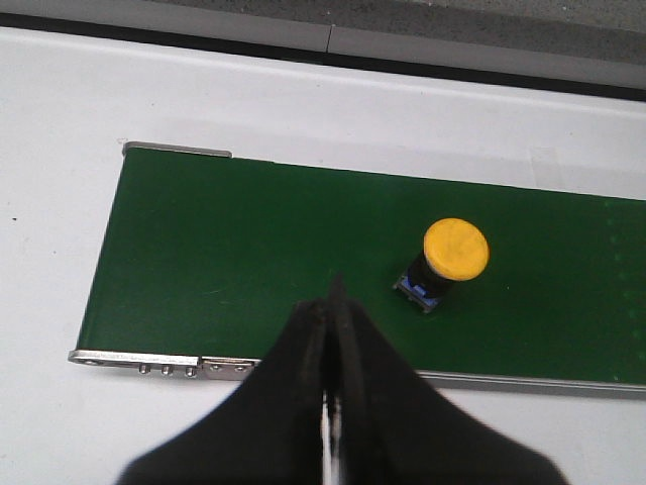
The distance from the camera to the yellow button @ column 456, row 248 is 28 cm.
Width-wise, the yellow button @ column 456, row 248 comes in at 4 cm.
